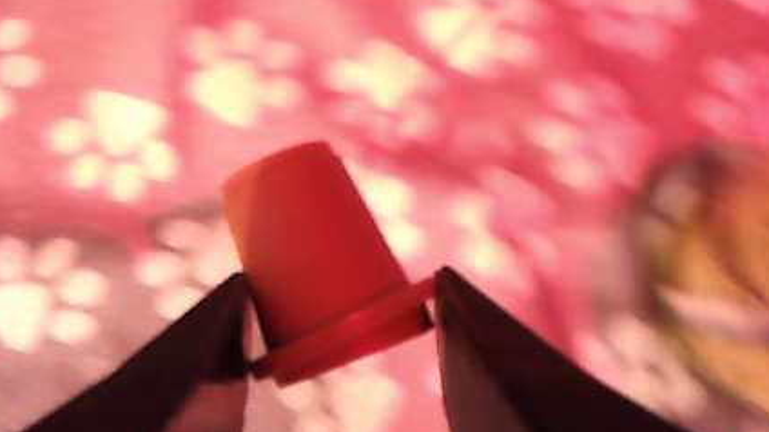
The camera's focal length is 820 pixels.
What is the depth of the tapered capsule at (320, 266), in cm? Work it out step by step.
Actual size ≈ 3.3 cm
Edges: (276, 152), (356, 359)
Apparent size = sqrt((356 - 276)^2 + (359 - 152)^2) = 222 px
Distance = focal length * actual size / apparent size = 820 * 3.3 / 222 = 12.2 cm
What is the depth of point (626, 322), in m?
0.227
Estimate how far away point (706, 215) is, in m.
0.226
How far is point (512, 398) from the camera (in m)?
0.087
